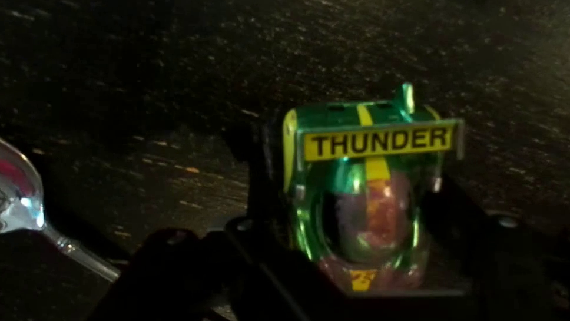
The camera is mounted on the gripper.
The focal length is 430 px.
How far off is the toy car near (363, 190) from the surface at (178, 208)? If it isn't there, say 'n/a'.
93 mm
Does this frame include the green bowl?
no
